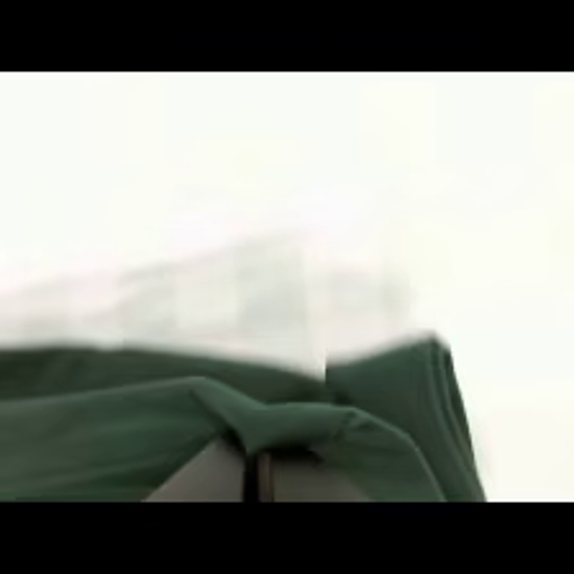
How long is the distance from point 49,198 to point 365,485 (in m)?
0.28

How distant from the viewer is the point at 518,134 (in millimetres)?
276

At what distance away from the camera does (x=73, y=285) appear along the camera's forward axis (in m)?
0.37

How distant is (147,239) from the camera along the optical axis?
35.5 cm

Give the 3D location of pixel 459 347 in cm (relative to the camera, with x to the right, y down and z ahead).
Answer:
(9.7, 1.2, 27.2)

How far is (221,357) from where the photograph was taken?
322mm

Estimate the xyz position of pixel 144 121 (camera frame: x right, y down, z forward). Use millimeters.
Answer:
(-65, -124, 368)

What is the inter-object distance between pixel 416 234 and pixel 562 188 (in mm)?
65

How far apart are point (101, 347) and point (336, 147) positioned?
178 millimetres

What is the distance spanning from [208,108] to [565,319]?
0.23m

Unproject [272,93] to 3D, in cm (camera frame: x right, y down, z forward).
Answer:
(1.4, -12.9, 33.4)

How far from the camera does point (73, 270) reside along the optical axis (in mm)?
374

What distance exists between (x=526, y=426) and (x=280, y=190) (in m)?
0.17

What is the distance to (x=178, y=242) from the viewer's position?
13.59 inches

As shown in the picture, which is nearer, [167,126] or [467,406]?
[467,406]

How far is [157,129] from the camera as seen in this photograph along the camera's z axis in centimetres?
36.4

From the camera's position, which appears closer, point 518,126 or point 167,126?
point 518,126

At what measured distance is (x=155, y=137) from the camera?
0.36 m

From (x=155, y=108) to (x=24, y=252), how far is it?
0.13m

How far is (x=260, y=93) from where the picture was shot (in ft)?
1.11

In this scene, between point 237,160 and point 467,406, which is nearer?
point 467,406
